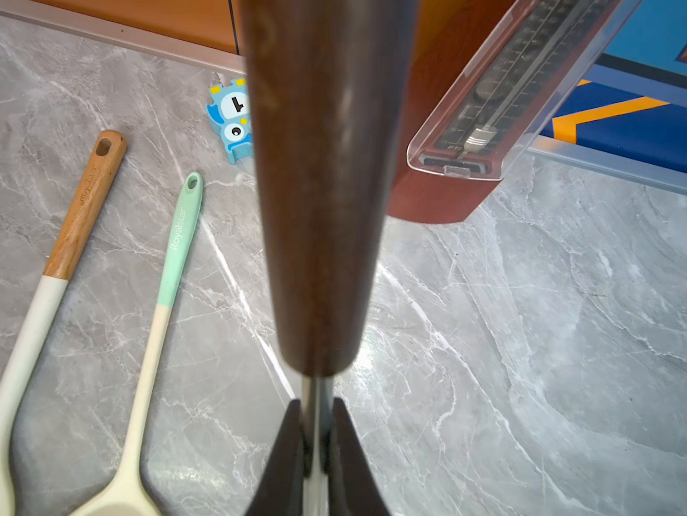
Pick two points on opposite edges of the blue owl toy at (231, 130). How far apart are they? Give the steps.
Actual span ≈ 6.6 cm
Opposite edges: (224, 86), (236, 160)
Span in pixels = √((236 - 224)² + (160 - 86)²) = 75 px
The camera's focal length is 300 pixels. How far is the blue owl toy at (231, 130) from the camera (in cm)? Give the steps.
Depth = focal length · actual span / span in pixels = 300 · 6.6 / 75 = 26.4 cm
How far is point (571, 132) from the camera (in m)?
0.35
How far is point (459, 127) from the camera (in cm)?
19.9
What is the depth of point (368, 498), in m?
0.06
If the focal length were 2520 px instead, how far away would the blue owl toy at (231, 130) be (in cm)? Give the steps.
Depth = focal length · actual span / span in pixels = 2520 · 6.6 / 75 = 221.8 cm
